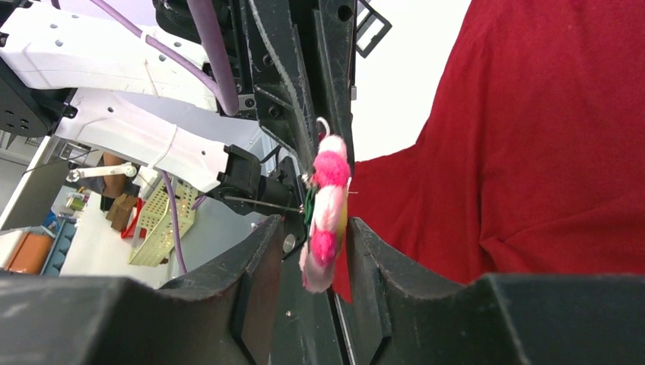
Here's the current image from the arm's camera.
Operator: In this image, how far are the gripper's fingertips from the garment at x=511, y=194? Answer in cm.
Robot: 23.3 cm.
